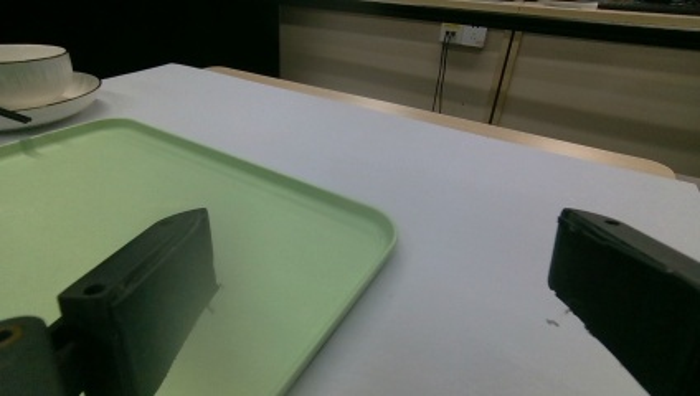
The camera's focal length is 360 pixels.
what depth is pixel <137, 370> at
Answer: About 63 millimeters.
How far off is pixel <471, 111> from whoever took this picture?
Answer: Close to 1592 millimeters.
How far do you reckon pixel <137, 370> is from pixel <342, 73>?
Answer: approx 1836 millimeters
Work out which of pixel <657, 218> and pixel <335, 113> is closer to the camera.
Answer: It looks like pixel <657, 218> is nearer.
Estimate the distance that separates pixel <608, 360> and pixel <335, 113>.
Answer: roughly 387 millimeters
